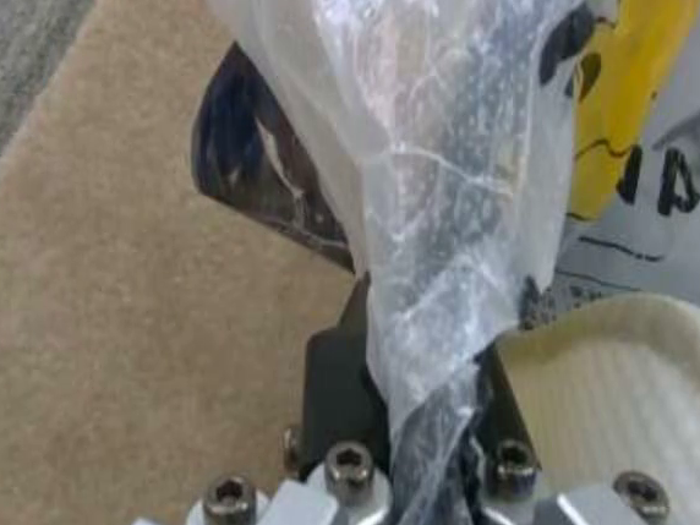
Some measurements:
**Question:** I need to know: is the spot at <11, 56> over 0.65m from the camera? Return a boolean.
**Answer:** false

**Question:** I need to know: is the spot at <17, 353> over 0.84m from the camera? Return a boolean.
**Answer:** false

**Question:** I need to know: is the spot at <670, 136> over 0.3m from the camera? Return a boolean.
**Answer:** false

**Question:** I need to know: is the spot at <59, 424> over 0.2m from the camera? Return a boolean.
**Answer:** true

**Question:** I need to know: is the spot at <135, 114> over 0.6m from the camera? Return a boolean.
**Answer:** false

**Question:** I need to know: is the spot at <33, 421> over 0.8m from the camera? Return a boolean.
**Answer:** false

